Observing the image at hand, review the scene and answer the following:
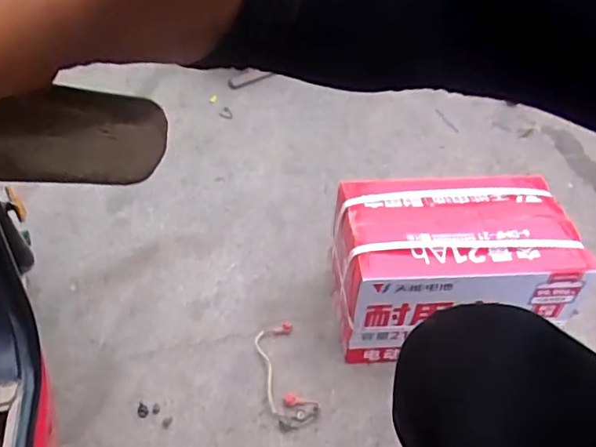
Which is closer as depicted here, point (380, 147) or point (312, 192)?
point (312, 192)

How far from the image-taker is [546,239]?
72.8 centimetres

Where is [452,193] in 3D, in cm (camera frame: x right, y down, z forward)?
(22.5, -4.4, 78.9)

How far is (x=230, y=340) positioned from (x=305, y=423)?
0.556 ft

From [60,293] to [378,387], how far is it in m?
0.526

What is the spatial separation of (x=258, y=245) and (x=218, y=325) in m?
0.218

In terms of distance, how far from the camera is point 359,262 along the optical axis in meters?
0.702

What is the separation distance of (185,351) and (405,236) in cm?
38.6

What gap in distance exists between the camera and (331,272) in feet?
3.031

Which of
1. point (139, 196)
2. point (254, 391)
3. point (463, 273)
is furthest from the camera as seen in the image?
point (139, 196)

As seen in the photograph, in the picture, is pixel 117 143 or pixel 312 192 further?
pixel 312 192

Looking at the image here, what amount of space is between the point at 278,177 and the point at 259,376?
1.676ft

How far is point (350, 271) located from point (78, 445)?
1.392 feet

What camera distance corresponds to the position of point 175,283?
92.1 cm

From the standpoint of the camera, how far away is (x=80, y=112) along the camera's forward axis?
6.36 inches

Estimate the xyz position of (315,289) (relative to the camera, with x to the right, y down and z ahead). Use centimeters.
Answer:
(3.0, 11.2, 91.2)

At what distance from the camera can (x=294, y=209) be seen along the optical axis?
1.063 meters

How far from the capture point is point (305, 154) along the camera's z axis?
3.961 feet

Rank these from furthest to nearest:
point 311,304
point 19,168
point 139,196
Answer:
1. point 139,196
2. point 311,304
3. point 19,168

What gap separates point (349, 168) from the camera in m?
1.236

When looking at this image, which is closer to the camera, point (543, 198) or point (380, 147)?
point (543, 198)

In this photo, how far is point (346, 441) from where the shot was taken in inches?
28.94

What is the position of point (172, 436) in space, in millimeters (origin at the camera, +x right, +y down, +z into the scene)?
(-171, 290, 726)
